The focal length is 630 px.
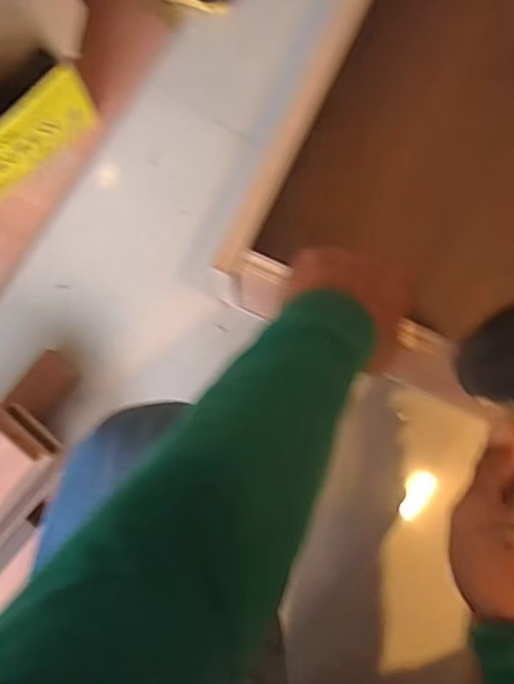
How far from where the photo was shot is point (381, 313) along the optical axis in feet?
1.569

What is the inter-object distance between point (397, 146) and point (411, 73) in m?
0.071

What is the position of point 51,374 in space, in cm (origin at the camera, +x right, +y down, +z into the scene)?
(-21.2, 3.4, 61.3)

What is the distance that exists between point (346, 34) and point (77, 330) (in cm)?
35.5

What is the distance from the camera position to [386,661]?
0.595 m

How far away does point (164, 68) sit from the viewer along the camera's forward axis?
65.8 cm

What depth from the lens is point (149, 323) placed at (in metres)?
0.643

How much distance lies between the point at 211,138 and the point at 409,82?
0.189 m

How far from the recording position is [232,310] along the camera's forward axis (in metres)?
0.629

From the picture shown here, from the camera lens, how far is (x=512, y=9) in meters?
0.657

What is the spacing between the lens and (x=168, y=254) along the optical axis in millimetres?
647

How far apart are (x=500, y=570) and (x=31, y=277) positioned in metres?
0.507

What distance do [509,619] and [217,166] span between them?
47.9cm

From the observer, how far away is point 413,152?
63.1 centimetres

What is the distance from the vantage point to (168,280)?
645 millimetres

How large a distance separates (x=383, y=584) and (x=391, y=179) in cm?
38.2

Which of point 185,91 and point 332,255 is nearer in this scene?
point 332,255

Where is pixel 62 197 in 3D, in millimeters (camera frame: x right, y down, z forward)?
(-205, -147, 646)

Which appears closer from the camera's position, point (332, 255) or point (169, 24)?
point (332, 255)

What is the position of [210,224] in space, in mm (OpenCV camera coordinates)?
(-52, -114, 647)
